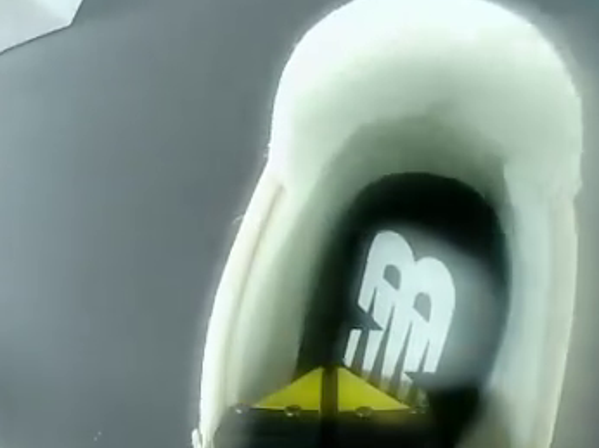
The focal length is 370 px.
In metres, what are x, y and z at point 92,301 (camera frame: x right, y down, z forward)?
(-0.117, 0.042, 0.179)

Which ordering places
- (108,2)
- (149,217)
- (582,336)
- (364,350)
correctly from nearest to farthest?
(364,350) < (582,336) < (149,217) < (108,2)

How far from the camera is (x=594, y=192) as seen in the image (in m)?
0.128

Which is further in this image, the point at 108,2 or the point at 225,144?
the point at 108,2

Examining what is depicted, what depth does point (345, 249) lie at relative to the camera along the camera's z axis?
0.106 meters

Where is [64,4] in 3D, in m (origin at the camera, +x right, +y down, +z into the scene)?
(-0.182, -0.166, 0.197)

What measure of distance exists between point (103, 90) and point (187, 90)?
66mm

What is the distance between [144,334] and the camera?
0.555 ft

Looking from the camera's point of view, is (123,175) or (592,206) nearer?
(592,206)

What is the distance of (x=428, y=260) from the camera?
0.098m

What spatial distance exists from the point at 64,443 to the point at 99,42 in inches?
10.74

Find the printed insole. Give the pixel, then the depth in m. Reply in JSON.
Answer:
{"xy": [405, 312], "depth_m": 0.099}

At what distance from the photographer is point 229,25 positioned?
0.176 meters

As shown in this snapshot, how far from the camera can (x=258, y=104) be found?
0.166m

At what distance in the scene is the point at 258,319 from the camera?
0.086 m

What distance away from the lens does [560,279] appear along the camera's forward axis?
61 mm

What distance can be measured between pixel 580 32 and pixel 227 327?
0.218m

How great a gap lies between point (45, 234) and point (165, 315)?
0.351 ft
